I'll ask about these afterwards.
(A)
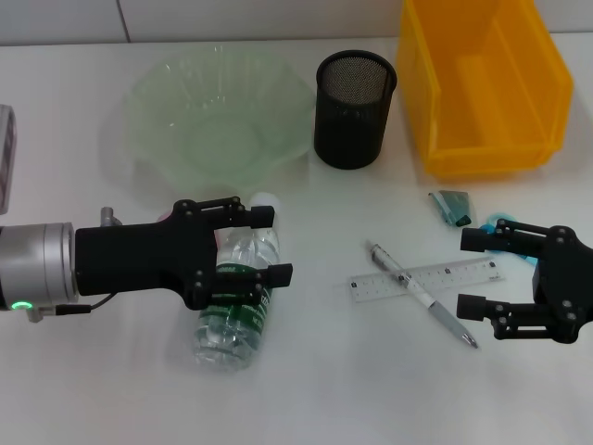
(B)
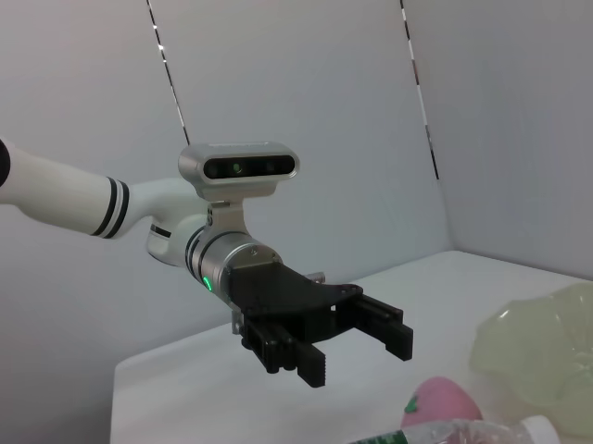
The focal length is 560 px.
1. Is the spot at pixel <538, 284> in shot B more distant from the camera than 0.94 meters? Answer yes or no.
No.
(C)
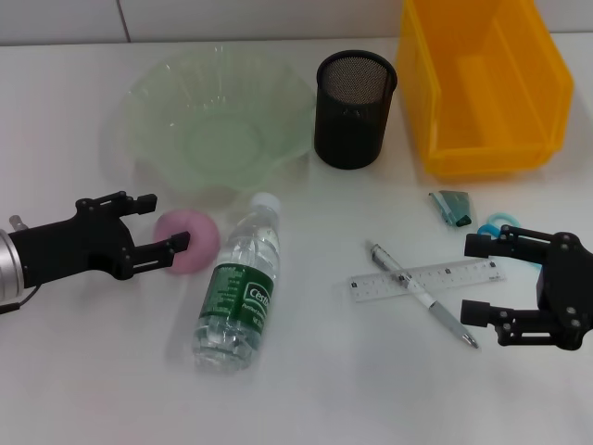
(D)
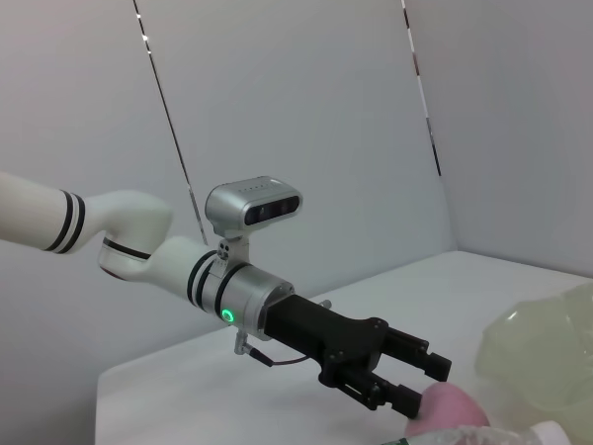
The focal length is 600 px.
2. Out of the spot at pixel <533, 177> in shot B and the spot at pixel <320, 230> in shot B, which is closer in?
The spot at pixel <533, 177> in shot B.
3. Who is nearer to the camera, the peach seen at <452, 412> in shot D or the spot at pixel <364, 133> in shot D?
The peach seen at <452, 412> in shot D.
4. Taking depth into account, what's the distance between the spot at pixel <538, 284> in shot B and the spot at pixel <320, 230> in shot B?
About 0.347 meters.
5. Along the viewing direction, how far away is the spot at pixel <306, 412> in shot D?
About 0.572 meters.
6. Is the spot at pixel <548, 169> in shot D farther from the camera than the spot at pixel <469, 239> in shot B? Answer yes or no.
No.
